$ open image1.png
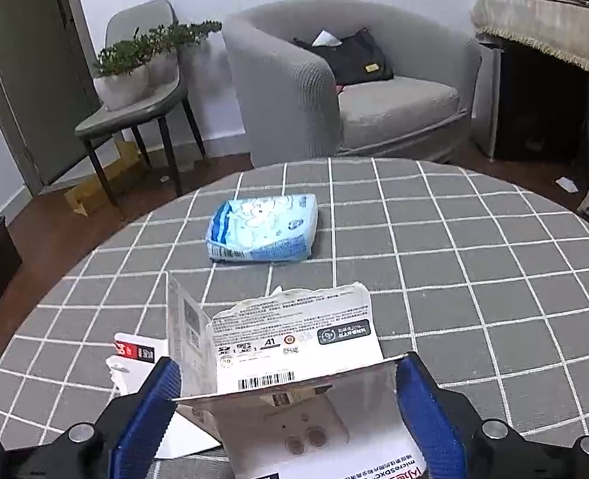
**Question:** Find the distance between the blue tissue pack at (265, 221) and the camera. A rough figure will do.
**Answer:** The blue tissue pack at (265, 221) sits 25 cm from the camera.

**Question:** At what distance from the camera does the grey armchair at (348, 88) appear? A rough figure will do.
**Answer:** The depth of the grey armchair at (348, 88) is 108 cm.

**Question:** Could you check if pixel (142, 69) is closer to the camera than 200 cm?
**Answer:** yep

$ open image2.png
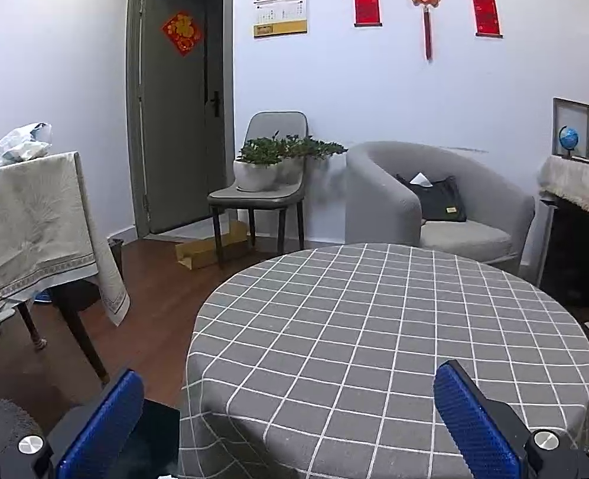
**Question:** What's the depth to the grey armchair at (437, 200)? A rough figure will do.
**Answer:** The camera sees the grey armchair at (437, 200) at a depth of 155 cm.

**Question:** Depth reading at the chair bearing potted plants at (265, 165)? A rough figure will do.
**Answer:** From where the picture was taken, the chair bearing potted plants at (265, 165) is about 170 cm away.

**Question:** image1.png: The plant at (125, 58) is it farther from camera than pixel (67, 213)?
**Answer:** nope

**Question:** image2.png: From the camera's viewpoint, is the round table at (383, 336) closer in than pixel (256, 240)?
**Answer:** yep

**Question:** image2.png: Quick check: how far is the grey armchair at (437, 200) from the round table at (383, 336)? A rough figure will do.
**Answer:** The grey armchair at (437, 200) and the round table at (383, 336) sit about 133 cm from each other.

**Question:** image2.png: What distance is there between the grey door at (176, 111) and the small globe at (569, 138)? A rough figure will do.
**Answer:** In the real scene, the grey door at (176, 111) and the small globe at (569, 138) are separated by 266 cm, point to point.

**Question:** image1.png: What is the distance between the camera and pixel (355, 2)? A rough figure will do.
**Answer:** Along the camera's viewing axis, pixel (355, 2) is 116 cm out.

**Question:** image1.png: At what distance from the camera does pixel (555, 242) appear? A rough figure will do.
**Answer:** The estimated depth of pixel (555, 242) from the camera is 21 cm.

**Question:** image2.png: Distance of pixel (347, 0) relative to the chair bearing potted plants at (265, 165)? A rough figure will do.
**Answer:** The segment joining the chair bearing potted plants at (265, 165) and pixel (347, 0) has a length of 103 cm.

